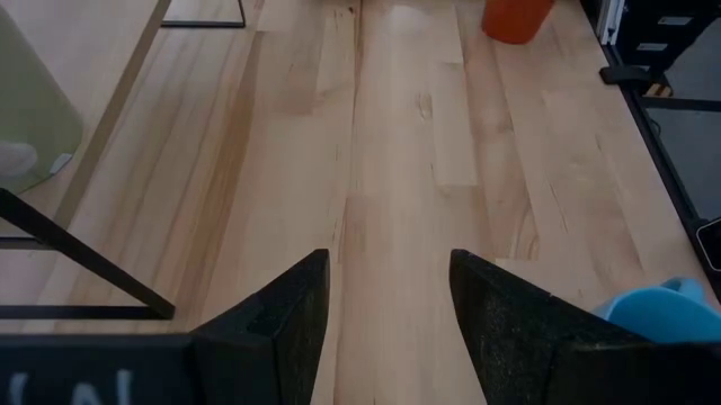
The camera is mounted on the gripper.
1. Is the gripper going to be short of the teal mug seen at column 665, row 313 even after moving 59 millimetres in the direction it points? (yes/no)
yes
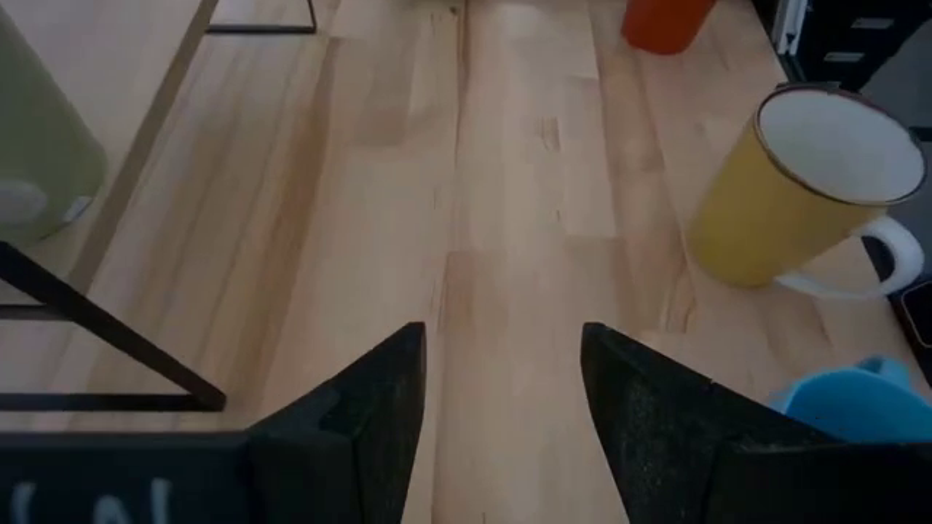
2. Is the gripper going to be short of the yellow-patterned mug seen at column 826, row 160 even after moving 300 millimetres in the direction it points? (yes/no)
no
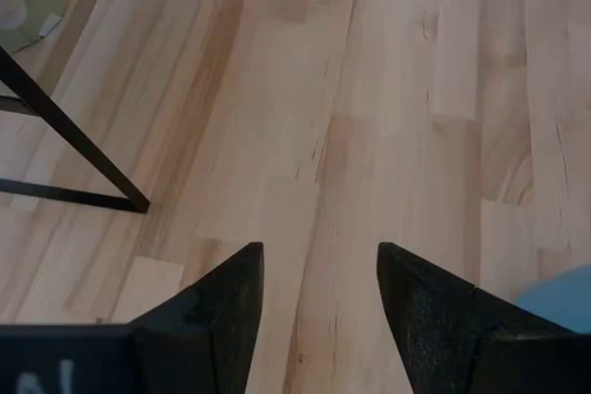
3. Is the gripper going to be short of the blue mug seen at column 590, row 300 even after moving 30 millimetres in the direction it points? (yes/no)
yes
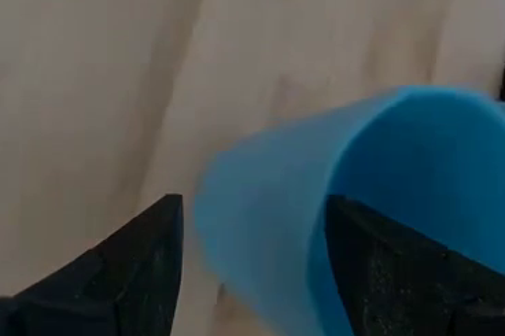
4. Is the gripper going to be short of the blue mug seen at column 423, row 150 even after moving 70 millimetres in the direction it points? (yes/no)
no
